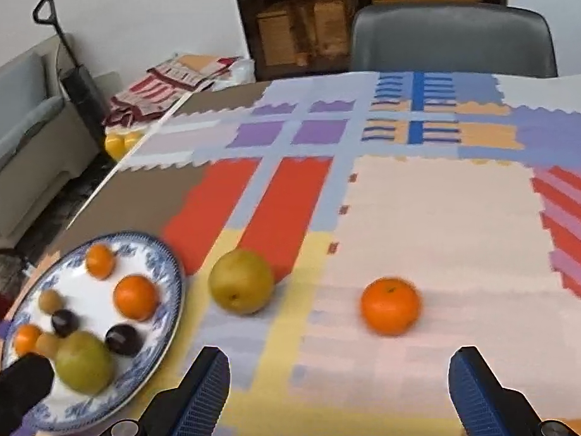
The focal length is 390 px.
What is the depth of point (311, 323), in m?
0.28
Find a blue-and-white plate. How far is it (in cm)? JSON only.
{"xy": [172, 276], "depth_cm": 31.6}
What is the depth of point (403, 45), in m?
0.61
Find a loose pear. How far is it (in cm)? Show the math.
Position in the image: (242, 282)
Endpoints: (212, 267), (272, 296)
Span in pixels = sqrt((272 - 212)**2 + (296 - 267)**2) = 67 px
Real span ~ 4.9 cm
Depth = focal length * real span / span in pixels = 390 * 4.9 / 67 = 28.5 cm
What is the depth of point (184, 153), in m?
0.49
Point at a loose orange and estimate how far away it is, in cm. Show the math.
Position in the image: (391, 306)
Endpoints: (358, 307), (423, 307)
Span in pixels = 423 - 358 = 65 px
Real span ~ 4.3 cm
Depth = focal length * real span / span in pixels = 390 * 4.3 / 65 = 25.8 cm
